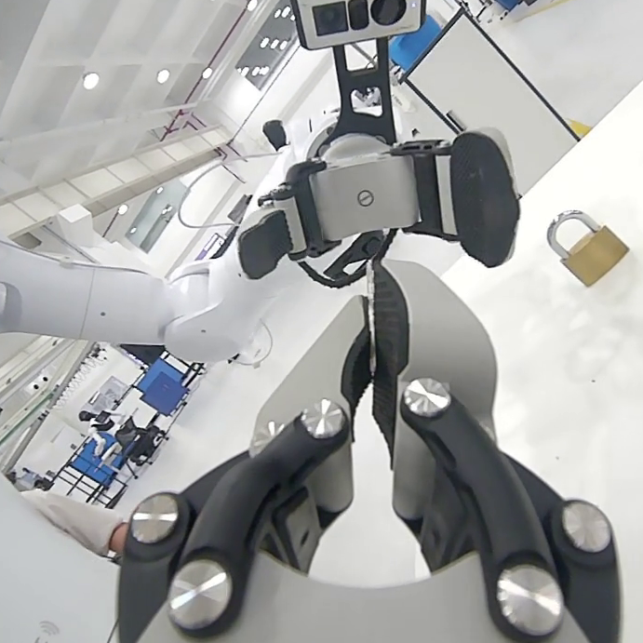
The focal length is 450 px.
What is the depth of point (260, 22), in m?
5.658
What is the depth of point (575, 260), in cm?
35.5
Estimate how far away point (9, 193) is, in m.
4.336
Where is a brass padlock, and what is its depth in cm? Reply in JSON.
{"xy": [599, 248], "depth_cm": 34.9}
